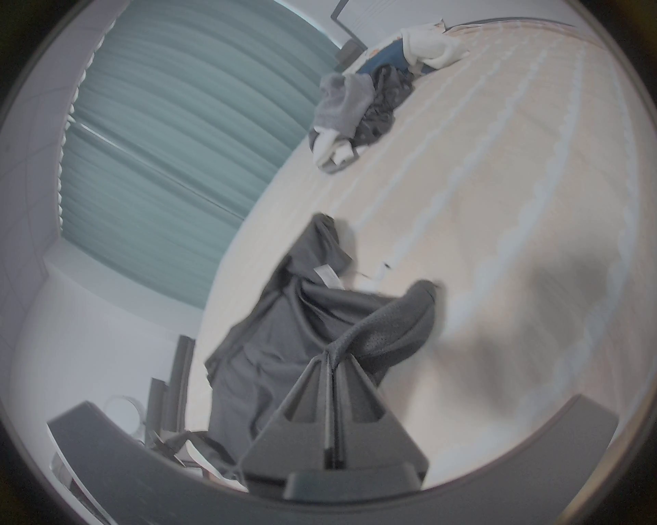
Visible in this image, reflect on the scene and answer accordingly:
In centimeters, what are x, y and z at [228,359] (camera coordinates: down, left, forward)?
(21.9, 22.6, 34.1)

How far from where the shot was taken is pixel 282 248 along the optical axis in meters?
0.381

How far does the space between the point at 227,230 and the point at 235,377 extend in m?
1.714

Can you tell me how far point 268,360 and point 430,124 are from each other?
401 millimetres

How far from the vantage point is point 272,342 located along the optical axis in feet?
0.764

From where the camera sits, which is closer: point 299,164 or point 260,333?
point 260,333

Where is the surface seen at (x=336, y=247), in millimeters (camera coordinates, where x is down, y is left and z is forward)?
(-16, -9, 191)

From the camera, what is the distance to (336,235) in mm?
206

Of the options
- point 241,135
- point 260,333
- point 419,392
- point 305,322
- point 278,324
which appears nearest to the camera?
point 419,392

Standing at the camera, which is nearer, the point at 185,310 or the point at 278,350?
the point at 278,350

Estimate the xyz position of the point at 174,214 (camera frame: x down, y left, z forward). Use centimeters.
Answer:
(-47.5, 151.2, 137.9)

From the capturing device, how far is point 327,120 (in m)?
0.257

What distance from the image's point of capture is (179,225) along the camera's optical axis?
1458 mm

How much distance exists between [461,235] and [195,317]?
115.70 inches

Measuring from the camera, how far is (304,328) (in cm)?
17.4

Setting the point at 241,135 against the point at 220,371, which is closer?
the point at 220,371

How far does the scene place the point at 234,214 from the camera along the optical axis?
5.132 feet

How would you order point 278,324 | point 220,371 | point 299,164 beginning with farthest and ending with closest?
point 299,164 → point 220,371 → point 278,324

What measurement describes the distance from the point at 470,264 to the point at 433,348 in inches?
2.55

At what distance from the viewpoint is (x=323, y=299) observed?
0.600 feet

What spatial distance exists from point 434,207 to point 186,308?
9.707 feet

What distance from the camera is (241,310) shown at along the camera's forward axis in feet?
1.421

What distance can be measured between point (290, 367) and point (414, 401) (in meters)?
0.137
